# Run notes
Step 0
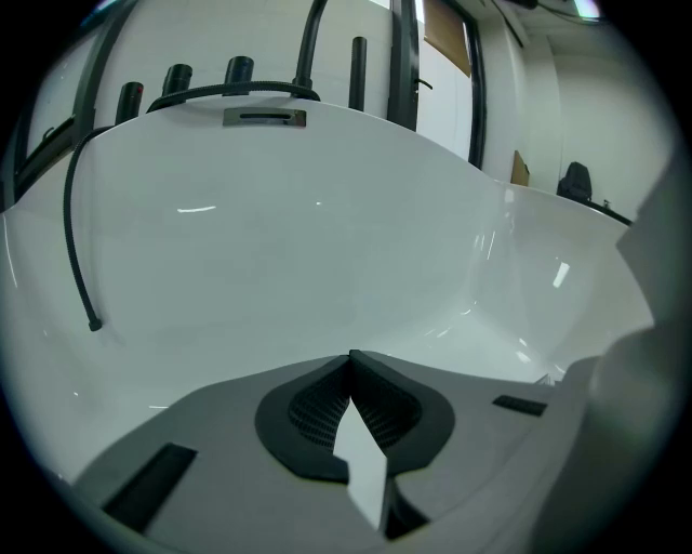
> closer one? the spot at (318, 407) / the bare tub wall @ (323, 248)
The spot at (318, 407).
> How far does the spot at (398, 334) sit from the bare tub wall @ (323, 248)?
0.261 meters.
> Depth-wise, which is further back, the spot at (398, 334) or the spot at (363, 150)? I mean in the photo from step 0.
The spot at (398, 334).
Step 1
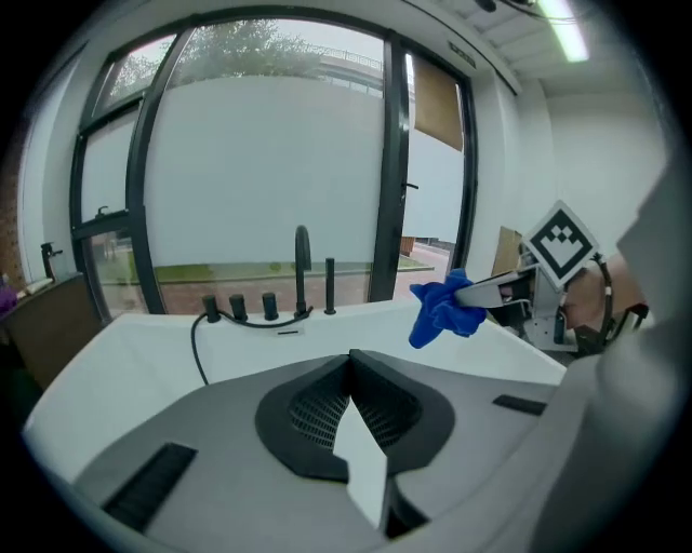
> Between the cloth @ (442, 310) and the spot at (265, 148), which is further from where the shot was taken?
The spot at (265, 148).
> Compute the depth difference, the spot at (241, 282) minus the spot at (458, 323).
0.656 meters.
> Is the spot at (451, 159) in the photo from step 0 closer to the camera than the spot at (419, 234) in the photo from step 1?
Yes.
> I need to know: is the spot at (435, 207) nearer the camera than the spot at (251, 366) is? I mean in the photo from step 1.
No.
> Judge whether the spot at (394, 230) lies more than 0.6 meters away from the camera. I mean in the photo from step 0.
No.
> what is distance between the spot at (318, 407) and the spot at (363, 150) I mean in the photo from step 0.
0.307 meters.
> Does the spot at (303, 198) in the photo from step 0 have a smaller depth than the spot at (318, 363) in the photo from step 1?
No.
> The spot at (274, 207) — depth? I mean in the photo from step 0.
0.191 meters.
